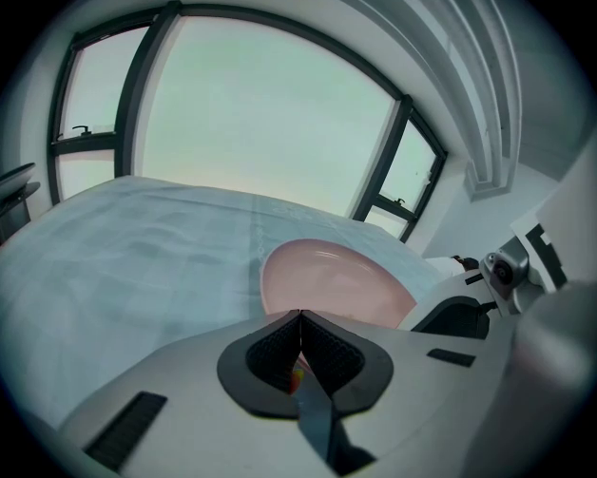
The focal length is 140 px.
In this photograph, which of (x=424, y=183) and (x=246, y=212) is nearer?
(x=246, y=212)

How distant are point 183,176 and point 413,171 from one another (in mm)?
1836

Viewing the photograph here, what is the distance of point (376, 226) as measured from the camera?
824 millimetres

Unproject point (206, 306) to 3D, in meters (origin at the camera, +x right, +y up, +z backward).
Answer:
(-0.096, -0.071, -0.128)

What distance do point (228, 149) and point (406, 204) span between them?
1638 millimetres

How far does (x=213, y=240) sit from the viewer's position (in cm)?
22.4

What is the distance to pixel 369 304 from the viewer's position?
0.207 meters

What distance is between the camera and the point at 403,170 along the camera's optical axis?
1.038 metres

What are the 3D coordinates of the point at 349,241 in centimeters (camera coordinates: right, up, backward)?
(15.9, -0.9, -43.3)

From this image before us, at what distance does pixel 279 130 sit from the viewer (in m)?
0.712

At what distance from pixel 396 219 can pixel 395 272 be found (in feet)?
4.163

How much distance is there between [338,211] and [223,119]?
3.271ft

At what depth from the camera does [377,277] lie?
260 millimetres

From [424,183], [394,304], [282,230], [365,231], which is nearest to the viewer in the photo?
[394,304]

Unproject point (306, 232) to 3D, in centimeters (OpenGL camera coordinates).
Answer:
(2.2, 1.8, -38.4)

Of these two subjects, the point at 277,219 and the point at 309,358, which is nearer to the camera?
the point at 309,358

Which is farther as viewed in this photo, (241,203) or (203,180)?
(203,180)

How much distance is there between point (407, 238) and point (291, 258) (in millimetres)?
1772

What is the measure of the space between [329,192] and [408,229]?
1.157m

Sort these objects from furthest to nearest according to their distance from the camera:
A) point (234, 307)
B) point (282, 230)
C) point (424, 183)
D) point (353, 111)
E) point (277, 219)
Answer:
point (424, 183) → point (353, 111) → point (277, 219) → point (282, 230) → point (234, 307)

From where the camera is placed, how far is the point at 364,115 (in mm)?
757

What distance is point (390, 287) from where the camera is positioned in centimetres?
23.9

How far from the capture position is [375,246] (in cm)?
47.7
